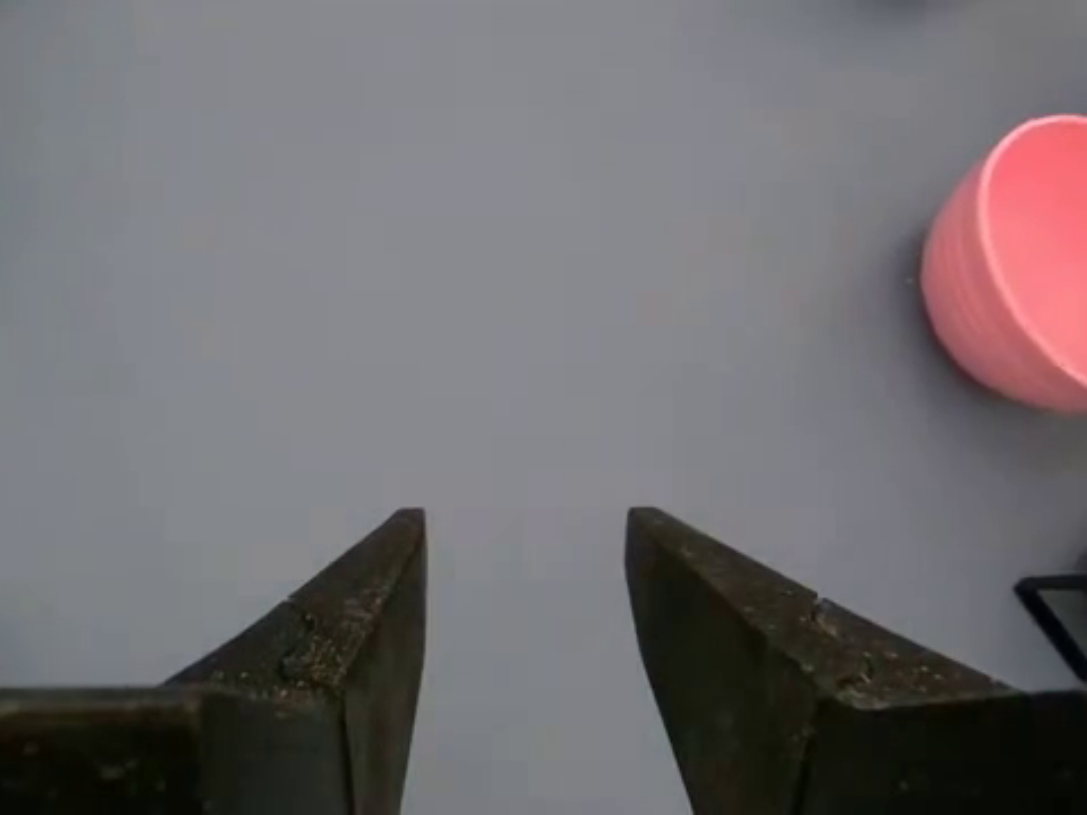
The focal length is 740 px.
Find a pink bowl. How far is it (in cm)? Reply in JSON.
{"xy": [1051, 252], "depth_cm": 41.0}
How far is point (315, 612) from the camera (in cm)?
7.2
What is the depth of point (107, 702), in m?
0.035
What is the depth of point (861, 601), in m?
0.353
